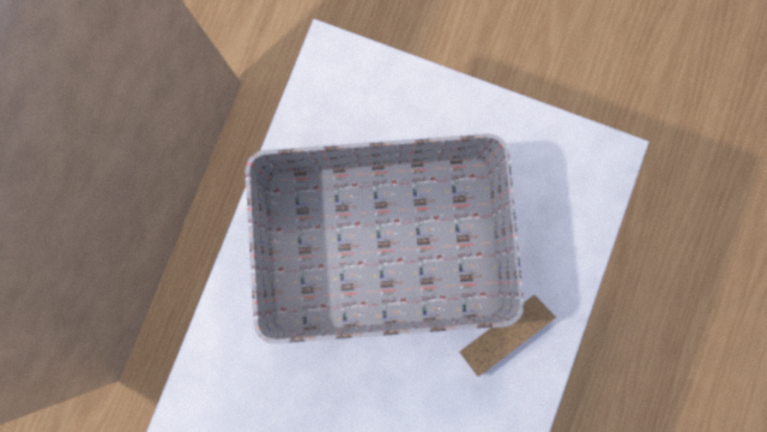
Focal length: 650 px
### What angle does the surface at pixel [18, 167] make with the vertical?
Approximately 0°

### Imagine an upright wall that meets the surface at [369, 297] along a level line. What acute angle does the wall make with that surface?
Approximately 90°

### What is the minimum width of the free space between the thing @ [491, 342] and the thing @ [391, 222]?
Approximately 1 cm

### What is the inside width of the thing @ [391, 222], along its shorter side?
Approximately 23 cm

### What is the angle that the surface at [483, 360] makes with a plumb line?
Approximately 50°

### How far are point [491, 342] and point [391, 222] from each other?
Approximately 23 cm

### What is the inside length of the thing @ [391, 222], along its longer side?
Approximately 33 cm

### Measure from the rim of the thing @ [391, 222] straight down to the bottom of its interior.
Approximately 14 cm

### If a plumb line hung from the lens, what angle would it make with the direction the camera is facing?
Approximately 6°

